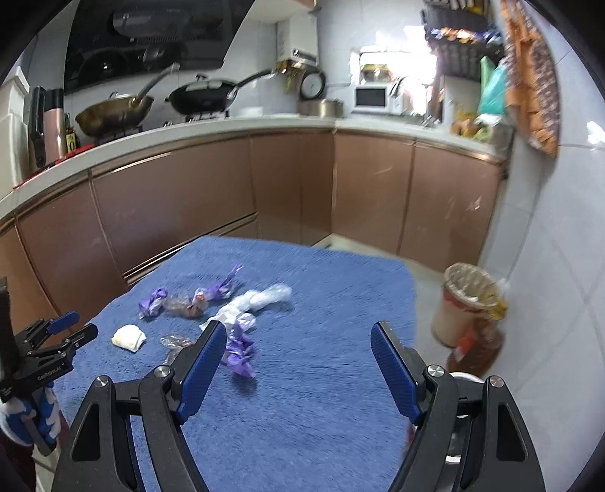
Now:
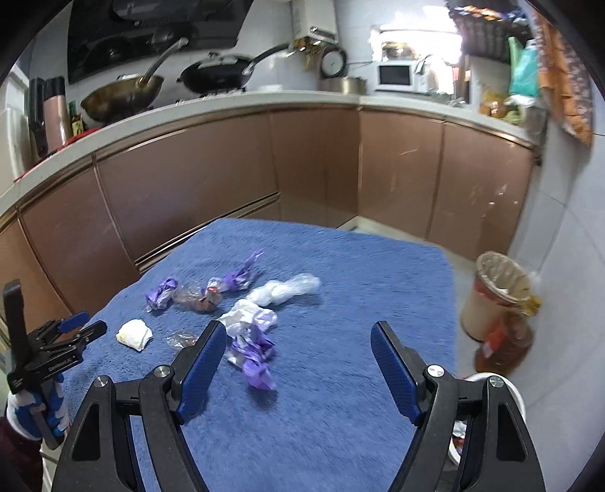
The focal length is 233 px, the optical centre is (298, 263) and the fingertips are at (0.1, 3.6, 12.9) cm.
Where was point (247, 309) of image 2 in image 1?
[230, 313]
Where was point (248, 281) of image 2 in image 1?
[230, 291]
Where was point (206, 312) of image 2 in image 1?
[193, 318]
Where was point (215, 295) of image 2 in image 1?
[202, 302]
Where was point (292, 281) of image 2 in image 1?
[268, 291]
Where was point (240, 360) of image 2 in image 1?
[226, 355]
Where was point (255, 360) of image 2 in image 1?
[237, 354]
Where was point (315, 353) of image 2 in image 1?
[288, 350]
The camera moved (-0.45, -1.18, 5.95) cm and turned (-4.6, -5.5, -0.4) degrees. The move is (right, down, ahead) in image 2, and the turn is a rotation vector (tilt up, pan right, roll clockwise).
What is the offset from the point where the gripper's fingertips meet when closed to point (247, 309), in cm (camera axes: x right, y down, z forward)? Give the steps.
In image 1: (230, 313)
Lens distortion: too large to triangulate
Estimated depth ≈ 29.0 cm
Right of the camera ≈ -6.6 cm
Down from the camera ≈ 5.9 cm
Offset = (right, down, depth) - fingertips = (-6.6, 5.9, 29.0) - (0.1, 3.6, 12.9) = (-6.7, 2.3, 16.1) cm
Between the fingers? no
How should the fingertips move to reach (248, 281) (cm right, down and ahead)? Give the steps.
In image 1: (230, 291)
Lens distortion: too large to triangulate
Estimated depth ≈ 38.1 cm
Right of the camera ≈ -8.4 cm
Down from the camera ≈ 3.0 cm
Offset = (right, down, depth) - fingertips = (-8.4, 3.0, 38.1) - (0.1, 3.6, 12.9) = (-8.5, -0.6, 25.2) cm
Between the fingers? no
